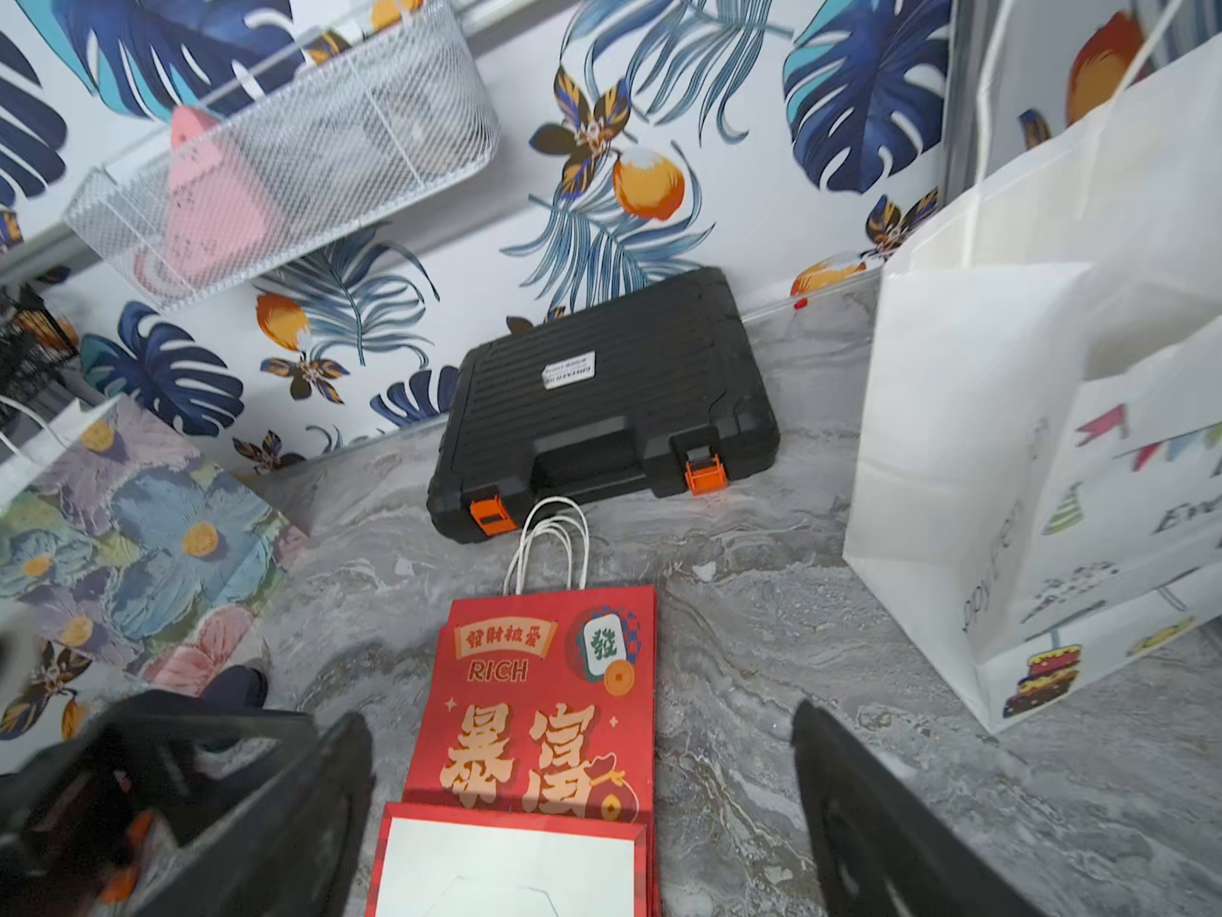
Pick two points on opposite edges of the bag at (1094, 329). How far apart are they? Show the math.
Real span ≈ 30.3 cm
Edge pixels: (1094, 111), (1094, 676)
Apparent span = 676 - 111 = 565 px
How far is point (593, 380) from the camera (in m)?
0.599
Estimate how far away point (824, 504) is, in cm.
47.7
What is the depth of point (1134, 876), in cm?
27.6
